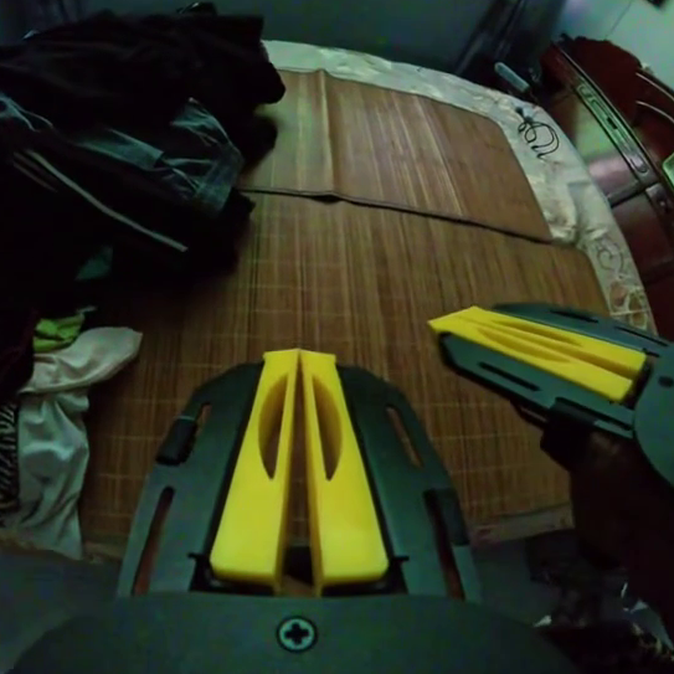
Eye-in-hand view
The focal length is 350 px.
Q: Quick one: depth of pixel (231, 202)?
A: approximately 84.4 cm
Q: Which is nearer to us in this shot, pixel (238, 236) or pixel (562, 550)?
A: pixel (238, 236)
Q: is pixel (329, 128) behind pixel (287, 235) depth-wise
Write 1 for yes and 0 for no.
A: 1
Q: How far does the camera sit from pixel (410, 138)?
A: approximately 131.6 cm
Q: Give me the depth of pixel (170, 250).
A: approximately 74.2 cm
